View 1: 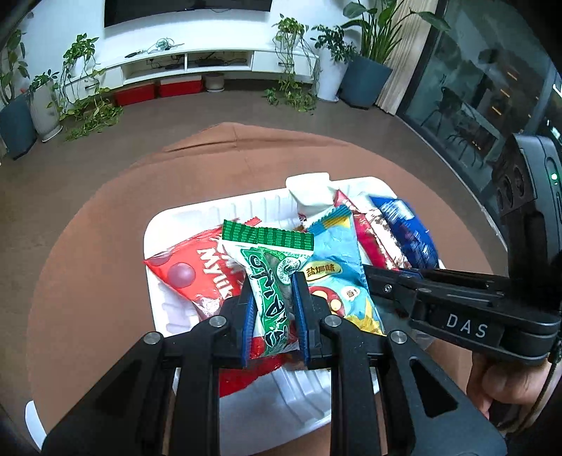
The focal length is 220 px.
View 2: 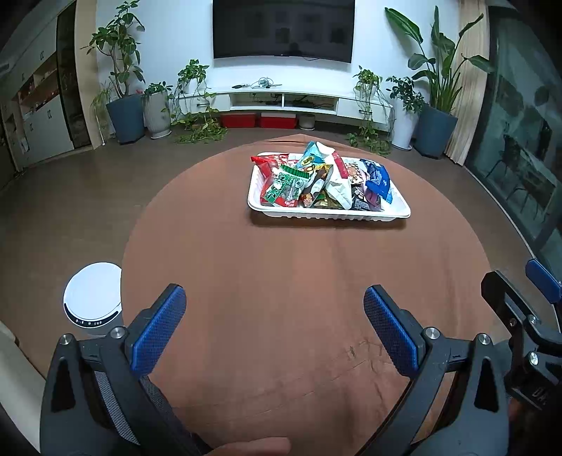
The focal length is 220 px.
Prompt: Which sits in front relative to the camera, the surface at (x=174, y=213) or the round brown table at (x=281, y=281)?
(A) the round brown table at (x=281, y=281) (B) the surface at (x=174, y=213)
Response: A

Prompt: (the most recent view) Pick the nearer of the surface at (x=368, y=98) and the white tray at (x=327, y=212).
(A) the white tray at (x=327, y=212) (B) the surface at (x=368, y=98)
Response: A

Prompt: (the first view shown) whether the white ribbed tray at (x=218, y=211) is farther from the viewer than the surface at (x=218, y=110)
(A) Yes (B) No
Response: B

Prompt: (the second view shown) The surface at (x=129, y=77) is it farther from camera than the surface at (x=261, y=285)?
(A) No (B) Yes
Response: B

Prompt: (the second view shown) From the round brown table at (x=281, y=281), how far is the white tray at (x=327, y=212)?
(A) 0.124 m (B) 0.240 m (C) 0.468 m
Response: A

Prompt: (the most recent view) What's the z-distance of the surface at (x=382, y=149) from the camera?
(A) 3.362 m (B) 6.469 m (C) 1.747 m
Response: C

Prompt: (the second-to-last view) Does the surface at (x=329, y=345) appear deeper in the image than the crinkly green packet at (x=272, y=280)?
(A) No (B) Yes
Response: A

